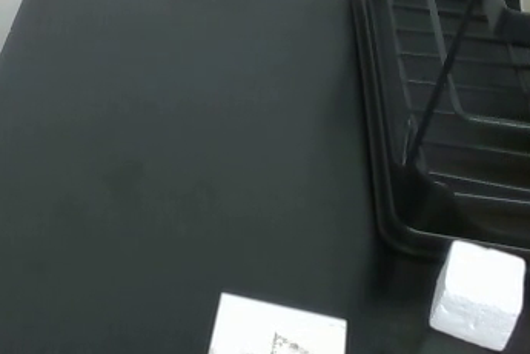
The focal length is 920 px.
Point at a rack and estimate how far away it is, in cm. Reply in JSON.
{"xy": [480, 160], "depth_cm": 52.0}
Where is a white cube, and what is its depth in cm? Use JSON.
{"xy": [475, 310], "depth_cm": 40.9}
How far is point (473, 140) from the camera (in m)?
0.534
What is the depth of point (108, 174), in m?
0.479
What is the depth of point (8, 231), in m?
0.433
